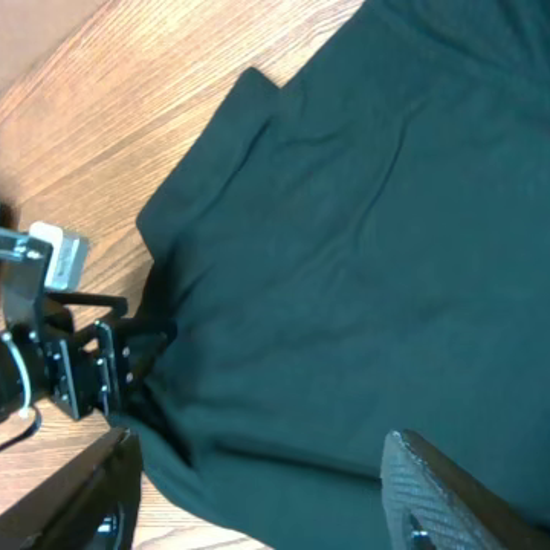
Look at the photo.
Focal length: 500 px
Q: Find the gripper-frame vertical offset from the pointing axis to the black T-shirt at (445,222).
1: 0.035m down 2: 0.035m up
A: 1
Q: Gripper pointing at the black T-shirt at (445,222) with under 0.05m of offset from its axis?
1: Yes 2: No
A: 2
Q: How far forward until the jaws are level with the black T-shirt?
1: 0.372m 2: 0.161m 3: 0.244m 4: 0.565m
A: 3
